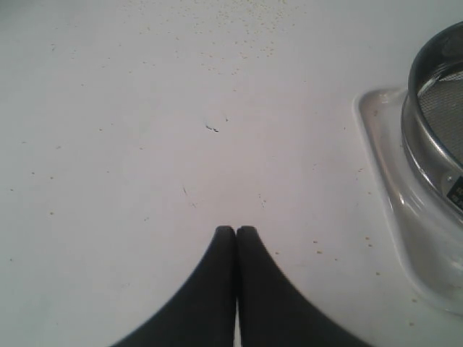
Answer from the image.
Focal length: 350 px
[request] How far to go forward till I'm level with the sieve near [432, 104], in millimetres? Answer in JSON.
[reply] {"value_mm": 192}
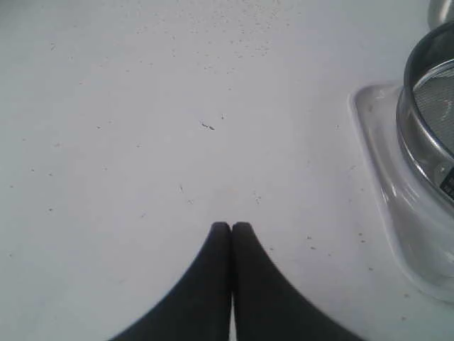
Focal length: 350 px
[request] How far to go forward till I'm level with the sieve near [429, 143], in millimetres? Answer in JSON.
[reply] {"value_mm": 101}
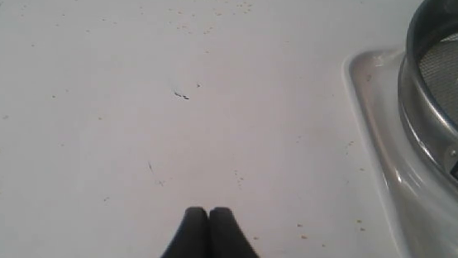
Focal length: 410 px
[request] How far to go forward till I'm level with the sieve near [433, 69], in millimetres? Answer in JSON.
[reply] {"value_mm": 191}
